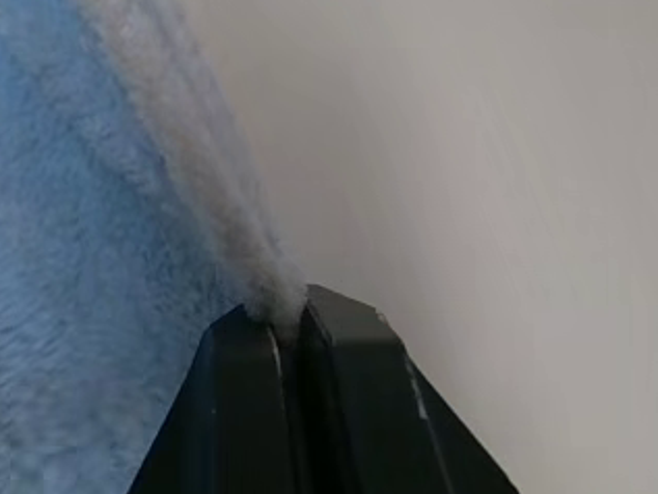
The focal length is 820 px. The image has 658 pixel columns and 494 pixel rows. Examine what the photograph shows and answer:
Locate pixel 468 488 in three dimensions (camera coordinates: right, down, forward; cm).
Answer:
(1.1, 1.9, 6.6)

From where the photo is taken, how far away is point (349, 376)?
0.072 metres

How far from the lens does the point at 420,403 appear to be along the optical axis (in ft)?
0.236

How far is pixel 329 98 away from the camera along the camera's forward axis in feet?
0.571

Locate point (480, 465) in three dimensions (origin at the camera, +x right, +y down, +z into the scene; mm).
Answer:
(12, 18, 69)

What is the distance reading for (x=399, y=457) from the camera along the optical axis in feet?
0.216

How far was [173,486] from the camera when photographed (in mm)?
64

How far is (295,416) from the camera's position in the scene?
77mm

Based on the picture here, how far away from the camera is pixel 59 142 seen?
0.103 metres

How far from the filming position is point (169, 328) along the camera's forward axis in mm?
100

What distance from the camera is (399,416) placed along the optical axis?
70mm

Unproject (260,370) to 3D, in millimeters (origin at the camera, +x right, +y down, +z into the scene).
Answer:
(-6, 11, 75)
